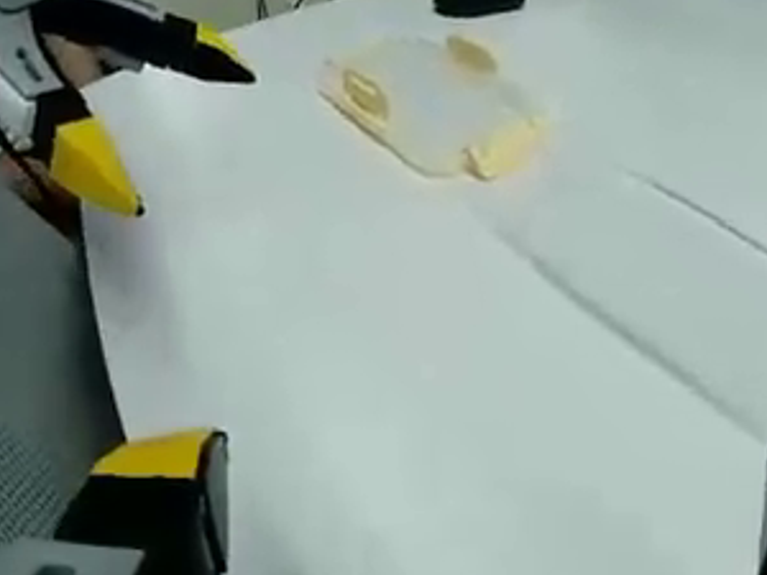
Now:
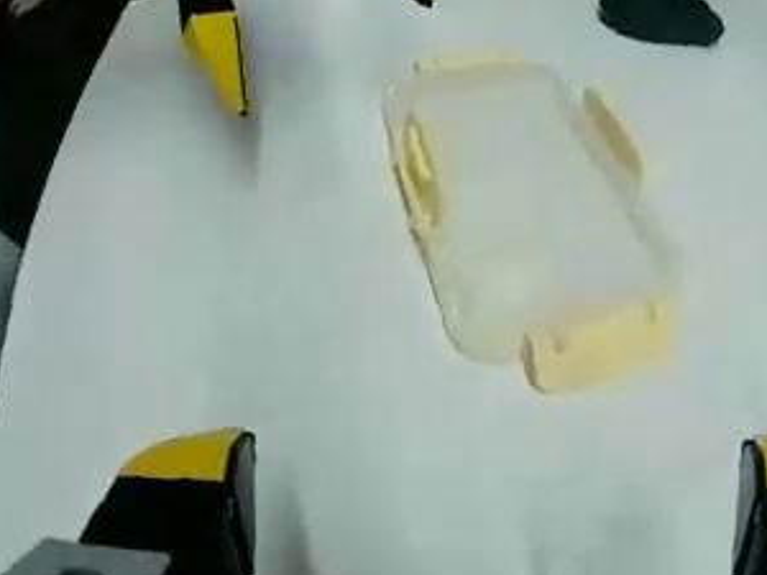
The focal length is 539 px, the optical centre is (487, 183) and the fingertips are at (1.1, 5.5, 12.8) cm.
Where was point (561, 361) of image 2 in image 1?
[488, 156]
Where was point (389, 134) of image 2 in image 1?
[327, 98]
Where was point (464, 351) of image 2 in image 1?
[424, 173]
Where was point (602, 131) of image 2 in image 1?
[461, 59]
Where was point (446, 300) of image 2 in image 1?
[404, 151]
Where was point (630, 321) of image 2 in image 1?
[520, 128]
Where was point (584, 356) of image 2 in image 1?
[501, 151]
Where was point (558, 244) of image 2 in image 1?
[460, 114]
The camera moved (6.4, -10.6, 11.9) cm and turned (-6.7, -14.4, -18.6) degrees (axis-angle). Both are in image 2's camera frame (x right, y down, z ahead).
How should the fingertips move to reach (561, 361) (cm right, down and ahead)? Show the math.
Same point in image 1: (488, 156)
Lens distortion: small
With the camera's turn undone = (488, 156) rotated by (6.7, 14.4, 18.6) degrees = (645, 115)
Disparity in y = 115 - 361 = -246 px
Pixels from centre = 115 - 183 = -68 px
Depth = (focal length * move down - pixels from centre * move ahead) / disparity = (539 * (-10.6) - (-68) * 11.9) / (-246) = (-5713.4 - (-809.2)) / (-246) = -4904.2 / (-246) = 19.9 cm
Right of the camera ≈ 2.9 cm
Down from the camera ≈ 6.9 cm
From the fingertips = (right, down, depth) - fingertips = (2.9, 6.9, 19.9) - (1.1, 5.5, 12.8) = (1.8, 1.4, 7.1) cm
Between the fingers? no
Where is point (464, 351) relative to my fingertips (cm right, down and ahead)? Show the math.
Same point in image 1: (424, 173)
Lens distortion: small
With the camera's turn undone = (424, 173) rotated by (6.7, 14.4, 18.6) degrees = (575, 112)
Disparity in y = 112 - 351 = -239 px
Pixels from centre = 112 - 183 = -71 px
Depth = (focal length * move down - pixels from centre * move ahead) / disparity = (539 * (-10.6) - (-71) * 11.9) / (-239) = (-5713.4 - (-844.9)) / (-239) = -4868.5 / (-239) = 20.4 cm
Right of the camera ≈ -0.9 cm
Down from the camera ≈ 6.5 cm
From the fingertips = (right, down, depth) - fingertips = (-0.9, 6.5, 20.4) - (1.1, 5.5, 12.8) = (-2.0, 1.0, 7.6) cm
Between the fingers? no
